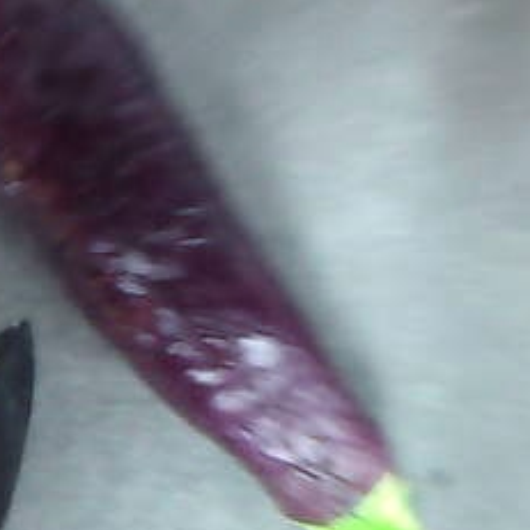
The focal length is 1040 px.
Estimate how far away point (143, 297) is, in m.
0.218
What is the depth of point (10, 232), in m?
0.229
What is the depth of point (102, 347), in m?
0.234
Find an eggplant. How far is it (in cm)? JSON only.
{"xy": [47, 90], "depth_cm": 21.1}
